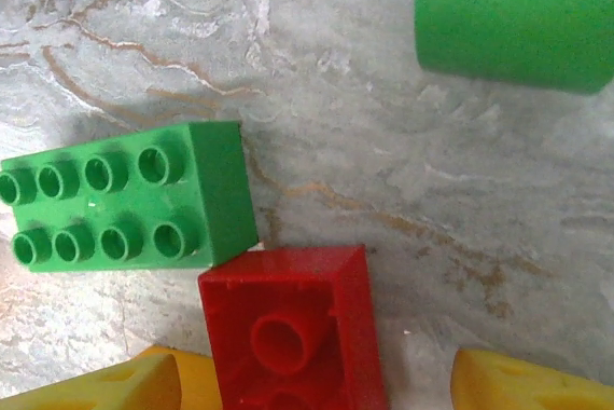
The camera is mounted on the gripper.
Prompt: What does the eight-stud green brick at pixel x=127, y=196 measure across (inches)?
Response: approximately 1.2 inches

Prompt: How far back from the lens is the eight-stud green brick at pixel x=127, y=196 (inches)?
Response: approximately 3.8 inches

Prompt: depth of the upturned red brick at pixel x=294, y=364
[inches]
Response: approximately 3.4 inches

